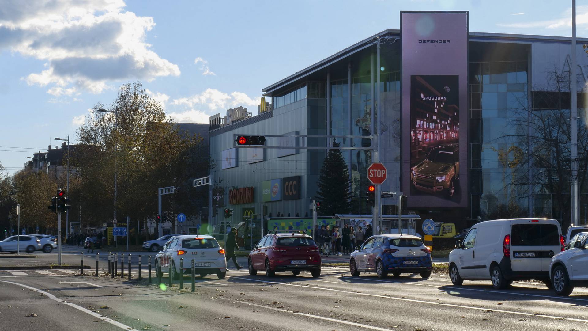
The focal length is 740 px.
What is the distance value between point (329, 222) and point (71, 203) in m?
35.5

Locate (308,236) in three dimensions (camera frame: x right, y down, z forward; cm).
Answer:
(52, 248, 2566)

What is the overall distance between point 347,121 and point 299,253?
4785 centimetres

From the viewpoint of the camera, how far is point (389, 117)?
68750 mm

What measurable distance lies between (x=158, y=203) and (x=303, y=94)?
68.4ft

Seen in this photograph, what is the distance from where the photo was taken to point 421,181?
63688mm

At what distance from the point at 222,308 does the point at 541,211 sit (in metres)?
55.6

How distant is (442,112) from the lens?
6381 centimetres

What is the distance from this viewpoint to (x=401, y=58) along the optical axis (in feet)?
209

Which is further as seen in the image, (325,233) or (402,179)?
(402,179)

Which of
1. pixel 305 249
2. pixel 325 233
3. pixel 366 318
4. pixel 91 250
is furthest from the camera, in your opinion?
pixel 91 250

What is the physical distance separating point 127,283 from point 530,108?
44711 millimetres

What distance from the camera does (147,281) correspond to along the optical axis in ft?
76.4

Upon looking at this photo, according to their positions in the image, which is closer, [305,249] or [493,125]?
[305,249]

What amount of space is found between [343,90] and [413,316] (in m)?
61.9

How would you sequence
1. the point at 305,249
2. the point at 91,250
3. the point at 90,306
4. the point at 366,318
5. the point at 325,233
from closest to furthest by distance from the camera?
the point at 366,318 → the point at 90,306 → the point at 305,249 → the point at 325,233 → the point at 91,250

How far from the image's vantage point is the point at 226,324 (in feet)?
38.7

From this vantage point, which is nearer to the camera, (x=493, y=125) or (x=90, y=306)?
(x=90, y=306)

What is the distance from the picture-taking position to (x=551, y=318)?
12.0 m

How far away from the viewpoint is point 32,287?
21000 mm

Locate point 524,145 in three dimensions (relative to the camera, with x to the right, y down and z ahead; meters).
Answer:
(18.87, -1.67, 60.22)

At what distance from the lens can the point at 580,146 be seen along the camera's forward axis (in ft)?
125

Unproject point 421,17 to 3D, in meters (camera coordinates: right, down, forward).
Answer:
(11.09, -12.85, 64.19)
